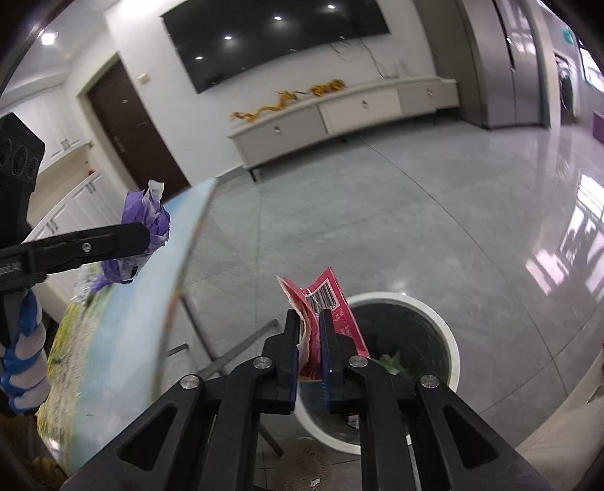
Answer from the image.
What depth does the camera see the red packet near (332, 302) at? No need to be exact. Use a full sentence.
Judging by eye, the red packet near (332, 302) is 5in from the camera.

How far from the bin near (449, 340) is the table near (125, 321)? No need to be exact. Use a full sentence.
distance from the table near (125, 321) to the bin near (449, 340) is roughly 17in

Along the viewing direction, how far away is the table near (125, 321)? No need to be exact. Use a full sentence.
The estimated depth of the table near (125, 321) from the camera is 8in.

